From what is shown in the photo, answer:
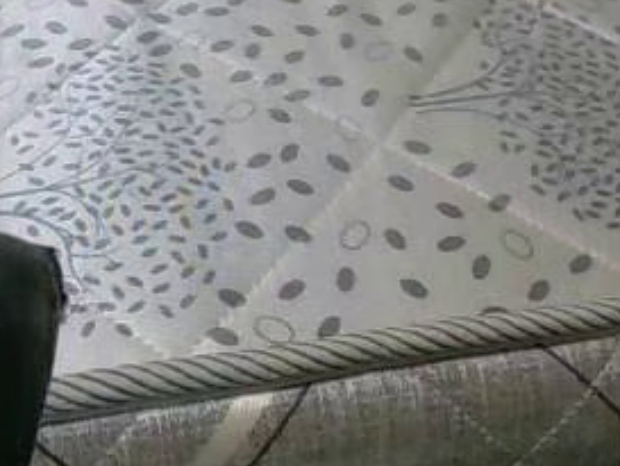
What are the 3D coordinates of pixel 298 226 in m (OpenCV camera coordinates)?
(-0.003, -0.002, 0.271)

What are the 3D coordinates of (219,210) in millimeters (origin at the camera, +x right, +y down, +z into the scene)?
(-27, -6, 271)

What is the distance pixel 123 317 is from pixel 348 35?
0.13 meters

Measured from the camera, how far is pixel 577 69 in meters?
0.33

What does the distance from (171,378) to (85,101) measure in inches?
3.99

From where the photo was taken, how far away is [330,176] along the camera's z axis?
0.28 meters

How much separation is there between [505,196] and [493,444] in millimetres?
76

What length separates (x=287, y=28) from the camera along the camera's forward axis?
1.053 feet

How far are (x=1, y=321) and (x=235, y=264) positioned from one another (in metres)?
0.18

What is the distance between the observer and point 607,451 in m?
0.27

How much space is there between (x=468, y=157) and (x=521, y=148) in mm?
19

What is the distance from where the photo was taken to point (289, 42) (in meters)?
0.32

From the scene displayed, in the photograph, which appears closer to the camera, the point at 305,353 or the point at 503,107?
the point at 305,353

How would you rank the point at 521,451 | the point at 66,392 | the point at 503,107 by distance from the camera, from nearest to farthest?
1. the point at 66,392
2. the point at 521,451
3. the point at 503,107

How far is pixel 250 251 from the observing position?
26.4 cm

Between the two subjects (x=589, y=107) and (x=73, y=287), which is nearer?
(x=73, y=287)

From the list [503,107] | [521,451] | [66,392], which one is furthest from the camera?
[503,107]

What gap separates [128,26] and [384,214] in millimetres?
112

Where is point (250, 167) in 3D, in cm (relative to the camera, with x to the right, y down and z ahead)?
(-1.8, -2.0, 28.2)

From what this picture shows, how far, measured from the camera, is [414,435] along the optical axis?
0.826ft

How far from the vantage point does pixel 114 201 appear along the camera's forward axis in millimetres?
268

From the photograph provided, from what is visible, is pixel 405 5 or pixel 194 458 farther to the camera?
pixel 405 5

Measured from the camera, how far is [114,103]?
0.954 feet
